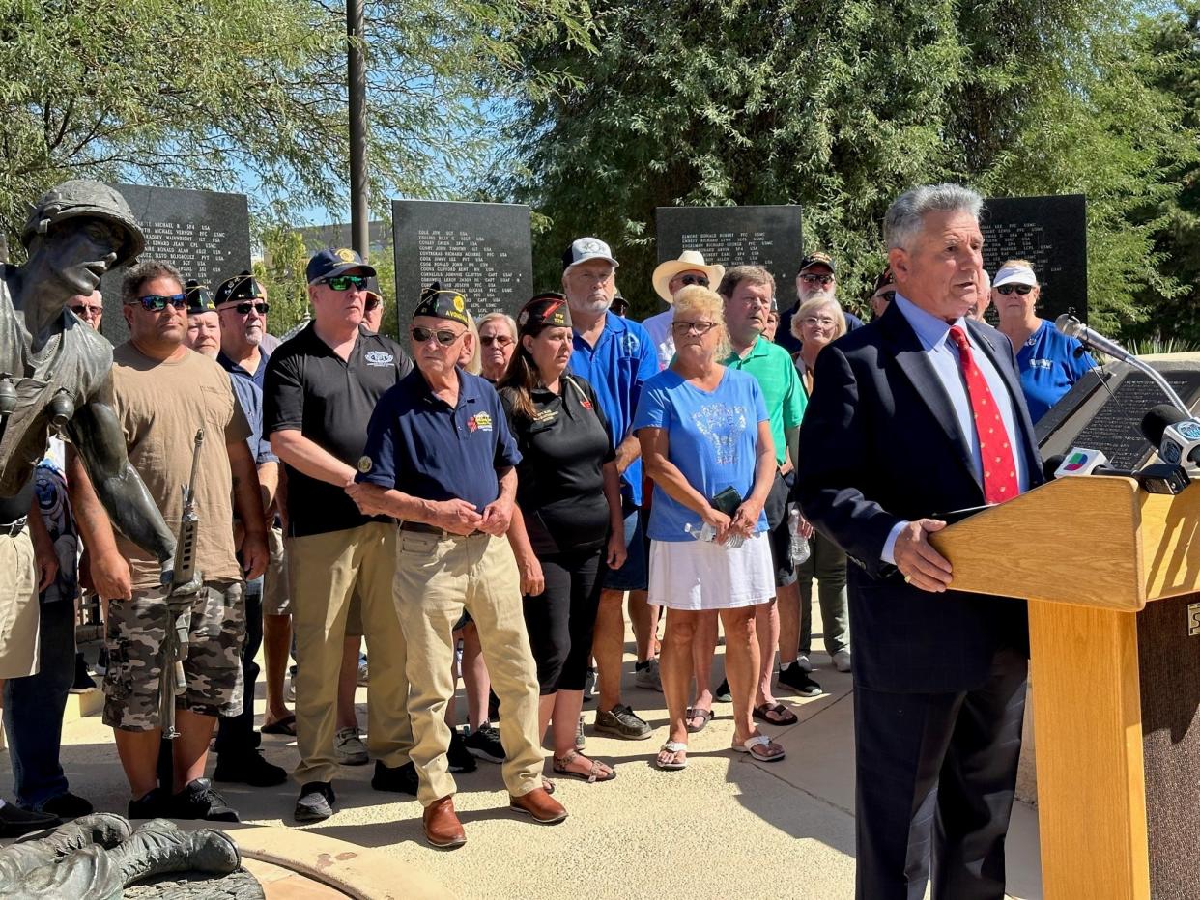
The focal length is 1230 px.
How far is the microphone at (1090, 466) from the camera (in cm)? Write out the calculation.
Edge pixels: (1046, 461), (1192, 480)
Real size parallel to the image plane ≈ 32.3 cm
Apparent size = √((1192 − 1046)² + (480 − 461)²) = 147 px
Depth = focal length × real size ÷ apparent size = 1230 × 32.3 ÷ 147 = 270.3 cm
